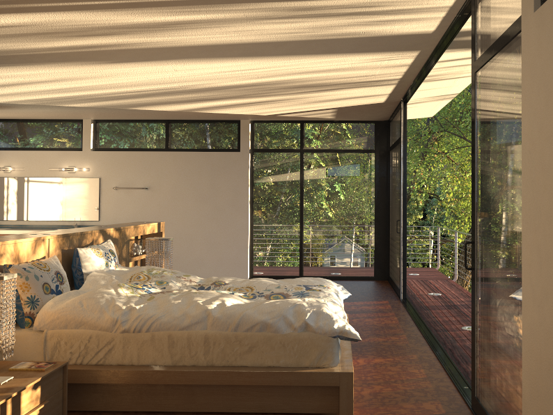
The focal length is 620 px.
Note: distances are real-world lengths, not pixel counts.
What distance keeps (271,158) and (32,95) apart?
5.23 metres

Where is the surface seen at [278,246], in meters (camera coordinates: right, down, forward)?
(0.03, 0.61, 9.64)

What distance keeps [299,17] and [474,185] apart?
4.68ft

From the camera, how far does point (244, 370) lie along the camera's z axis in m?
3.55

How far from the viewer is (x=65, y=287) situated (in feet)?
13.8

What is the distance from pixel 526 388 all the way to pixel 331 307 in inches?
62.4

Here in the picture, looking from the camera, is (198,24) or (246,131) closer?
(198,24)

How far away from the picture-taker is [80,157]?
32.2ft

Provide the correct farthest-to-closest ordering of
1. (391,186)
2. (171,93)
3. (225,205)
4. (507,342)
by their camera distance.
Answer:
(225,205) → (391,186) → (171,93) → (507,342)

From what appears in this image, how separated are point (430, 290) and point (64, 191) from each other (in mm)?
5740

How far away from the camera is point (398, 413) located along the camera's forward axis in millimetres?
3569

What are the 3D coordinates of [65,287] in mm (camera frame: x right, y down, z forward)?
(-1380, 525, 4193)

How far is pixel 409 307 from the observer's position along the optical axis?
704 cm

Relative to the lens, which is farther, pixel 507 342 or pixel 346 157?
pixel 346 157

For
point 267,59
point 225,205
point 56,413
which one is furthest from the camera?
point 225,205

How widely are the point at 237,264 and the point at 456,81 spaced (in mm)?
4477

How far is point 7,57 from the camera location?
3.69 metres

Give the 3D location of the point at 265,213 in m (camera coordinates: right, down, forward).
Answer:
(-0.16, 0.09, 9.66)

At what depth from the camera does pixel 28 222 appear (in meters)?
9.91

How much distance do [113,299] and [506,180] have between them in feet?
7.92

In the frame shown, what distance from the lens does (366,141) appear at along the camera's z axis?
949 centimetres

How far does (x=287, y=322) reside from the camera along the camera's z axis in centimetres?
363

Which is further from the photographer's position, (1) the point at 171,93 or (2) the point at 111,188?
(2) the point at 111,188
